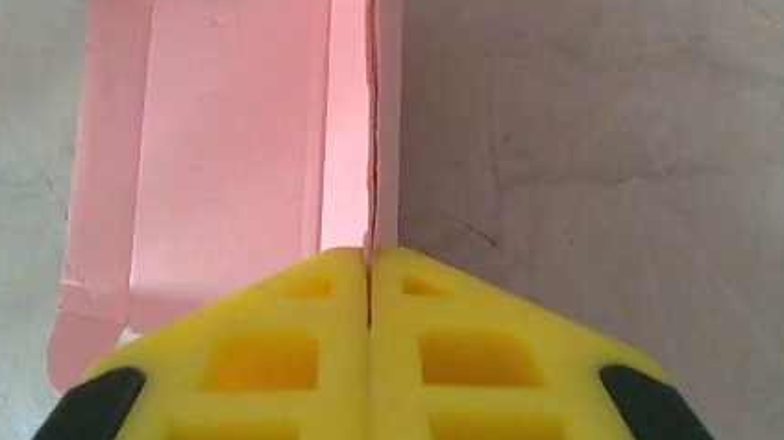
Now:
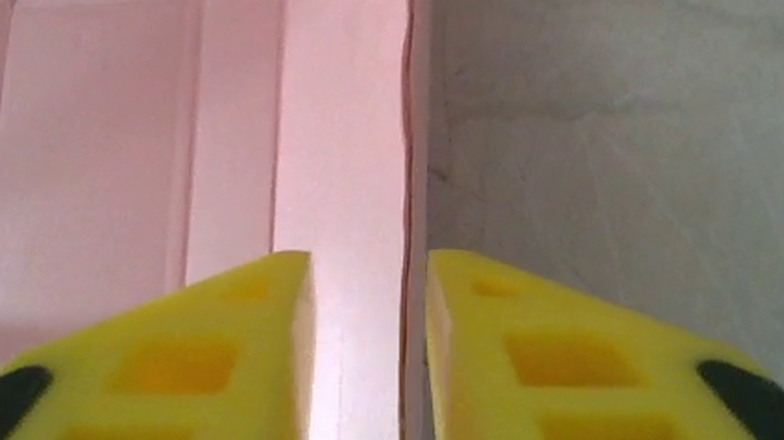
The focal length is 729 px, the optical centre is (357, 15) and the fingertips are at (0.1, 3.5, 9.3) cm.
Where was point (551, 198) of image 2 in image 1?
[599, 264]
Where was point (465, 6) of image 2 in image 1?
[509, 75]
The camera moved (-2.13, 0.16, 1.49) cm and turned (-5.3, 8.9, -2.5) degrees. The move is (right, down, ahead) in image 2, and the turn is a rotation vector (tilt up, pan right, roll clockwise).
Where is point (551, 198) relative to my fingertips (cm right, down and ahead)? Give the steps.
Match in image 1: (599, 264)
Lens distortion: small
Corrected for the turn = (599, 264) rotated by (5.3, -8.9, 2.5) degrees = (465, 190)
Shift in x = 465 - 551 = -86 px
Pixels from centre = 465 - 357 = 108 px
Depth = (focal length * move right - pixels from centre * move ahead) / shift = (729 * (-2.13) - 108 * 1.49) / (-86) = (-1552.77 - 160.92) / (-86) = -1713.69 / (-86) = 19.9 cm
Right of the camera = (x - centre x) * depth / focal length = (551 - 357) * 19.9 / 729 = 5.3 cm
Down from the camera = (y - centre y) * depth / focal length = (198 - 15) * 19.9 / 729 = 5.0 cm
Offset = (right, down, depth) - fingertips = (5.3, 5.0, 19.9) - (0.1, 3.5, 9.3) = (5.2, 1.5, 10.6) cm
Between the fingers? no
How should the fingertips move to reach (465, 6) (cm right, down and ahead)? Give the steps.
Match in image 1: (509, 75)
Lens distortion: small
Corrected for the turn = (509, 75) rotated by (5.3, -8.9, 2.5) degrees = (392, 11)
Shift in x = 392 - 465 = -73 px
Pixels from centre = 392 - 357 = 35 px
Depth = (focal length * move right - pixels from centre * move ahead) / shift = (729 * (-2.13) - 35 * 1.49) / (-73) = (-1552.77 - 52.15) / (-73) = -1604.92 / (-73) = 22.0 cm
Right of the camera = (x - centre x) * depth / focal length = (465 - 357) * 22.0 / 729 = 3.3 cm
Down from the camera = (y - centre y) * depth / focal length = (6 - 15) * 22.0 / 729 = -0.3 cm
Offset = (right, down, depth) - fingertips = (3.3, -0.3, 22.0) - (0.1, 3.5, 9.3) = (3.2, -3.8, 12.7) cm
Between the fingers? no
